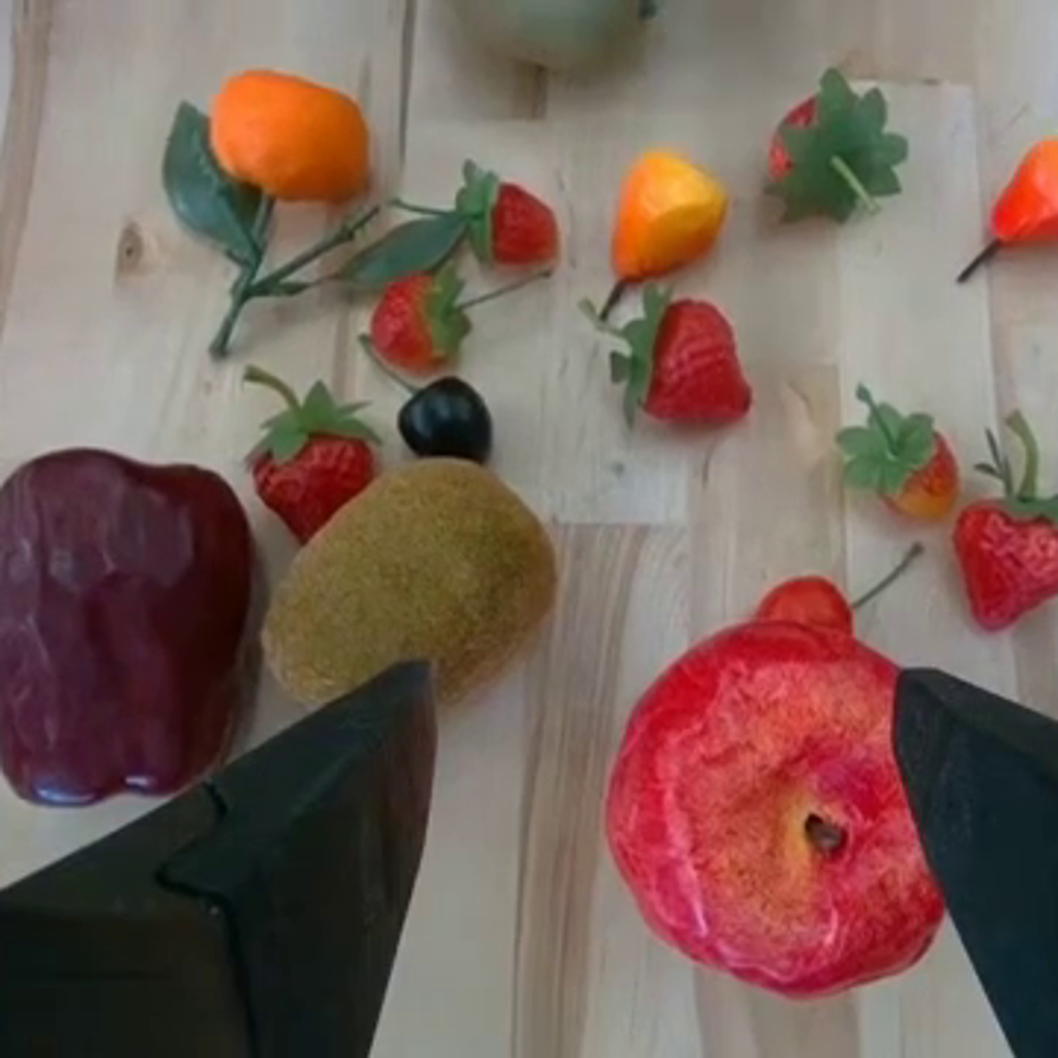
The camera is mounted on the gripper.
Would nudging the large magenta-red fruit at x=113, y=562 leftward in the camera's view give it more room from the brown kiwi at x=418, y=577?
Yes
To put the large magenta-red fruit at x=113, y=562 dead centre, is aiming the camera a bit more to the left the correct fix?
Yes
